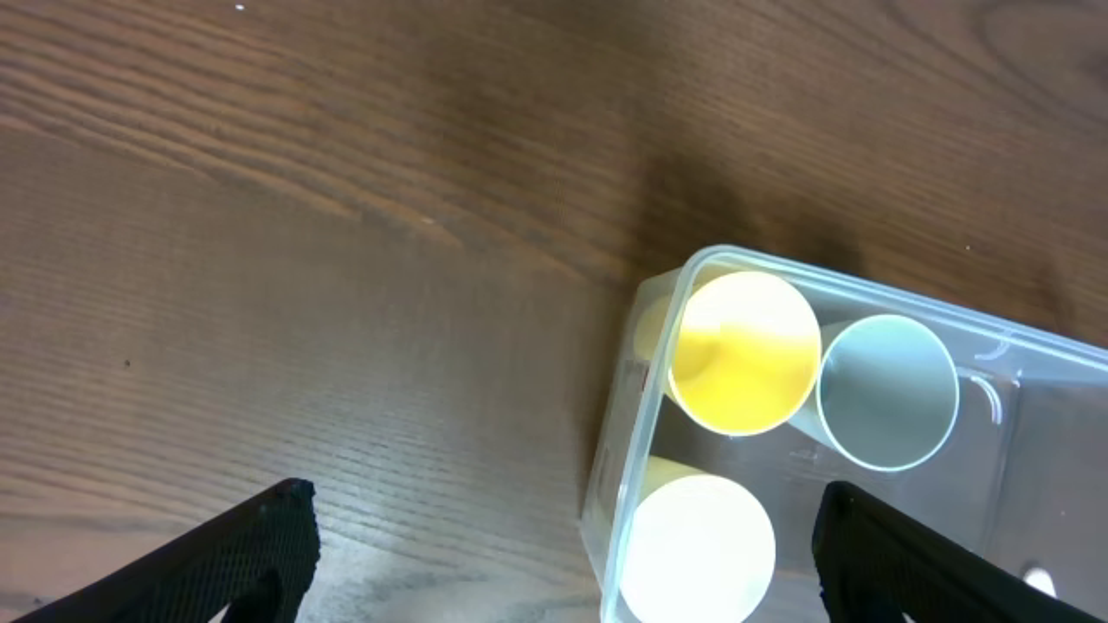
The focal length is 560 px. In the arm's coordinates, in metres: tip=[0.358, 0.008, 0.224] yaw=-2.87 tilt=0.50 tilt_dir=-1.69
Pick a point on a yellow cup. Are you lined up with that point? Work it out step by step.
Yellow cup: pixel (745, 369)
Where the gripper would land: (473, 373)
Gap right in the picture ≈ 0.149 m
Gap up in the picture ≈ 0.004 m
Picture right, in the arm's axes = (cos(yaw), sin(yaw)) = (cos(-2.87), sin(-2.87)) = (-0.963, -0.268)
Picture up, in the arm's axes = (-sin(yaw), cos(yaw)) = (0.268, -0.963)
Move = gap right × picture right + gap up × picture up = 0.149 × (-0.963, -0.268) + 0.004 × (0.268, -0.963) = (-0.142, -0.044) m
Goal = tip + move = (0.358, 0.008) + (-0.142, -0.044) = (0.216, -0.036) m
Length of the move = √((-0.142)² + (-0.044)²) = 0.149 m
Lined up (within 0.02 m)? 0.149 ≥ 0.02, so no
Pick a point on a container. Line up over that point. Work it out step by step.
Container: pixel (1006, 492)
Where the gripper would land: (473, 373)
Gap right in the picture ≈ 0.374 m
Gap up in the picture ≈ -0.088 m
Picture right, in the arm's axes = (cos(yaw), sin(yaw)) = (cos(-2.87), sin(-2.87)) = (-0.963, -0.268)
Picture up, in the arm's axes = (-sin(yaw), cos(yaw)) = (0.268, -0.963)
Move = gap right × picture right + gap up × picture up = 0.374 × (-0.963, -0.268) + (-0.088) × (0.268, -0.963) = (-0.384, -0.015) m
Goal = tip + move = (0.358, 0.008) + (-0.384, -0.015) = (-0.026, -0.007) m
Length of the move = √((-0.384)² + (-0.015)²) = 0.384 m
Lined up before the move (within 0.02 m)? 0.384 ≥ 0.02, so no
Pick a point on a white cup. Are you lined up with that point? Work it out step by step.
White cup: pixel (702, 547)
Where the gripper would land: (473, 373)
Gap right in the picture ≈ 0.098 m
Gap up in the picture ≈ -0.072 m
Picture right, in the arm's axes = (cos(yaw), sin(yaw)) = (cos(-2.87), sin(-2.87)) = (-0.963, -0.268)
Picture up, in the arm's axes = (-sin(yaw), cos(yaw)) = (0.268, -0.963)
Move = gap right × picture right + gap up × picture up = 0.098 × (-0.963, -0.268) + (-0.072) × (0.268, -0.963) = (-0.114, 0.043) m
Goal = tip + move = (0.358, 0.008) + (-0.114, 0.043) = (0.244, 0.051) m
Length of the move = √((-0.114)² + 0.043²) = 0.122 m
Lined up (within 0.02 m)? 0.122 ≥ 0.02, so no
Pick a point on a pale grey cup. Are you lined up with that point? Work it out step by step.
Pale grey cup: pixel (878, 412)
Where the gripper would land: (473, 373)
Gap right in the picture ≈ 0.219 m
Gap up in the picture ≈ -0.018 m
Picture right, in the arm's axes = (cos(yaw), sin(yaw)) = (cos(-2.87), sin(-2.87)) = (-0.963, -0.268)
Picture up, in the arm's axes = (-sin(yaw), cos(yaw)) = (0.268, -0.963)
Move = gap right × picture right + gap up × picture up = 0.219 × (-0.963, -0.268) + (-0.018) × (0.268, -0.963) = (-0.216, -0.041) m
Goal = tip + move = (0.358, 0.008) + (-0.216, -0.041) = (0.142, -0.033) m
Length of the move = √((-0.216)² + (-0.041)²) = 0.220 m
Lined up (within 0.02 m)? 0.220 ≥ 0.02, so no
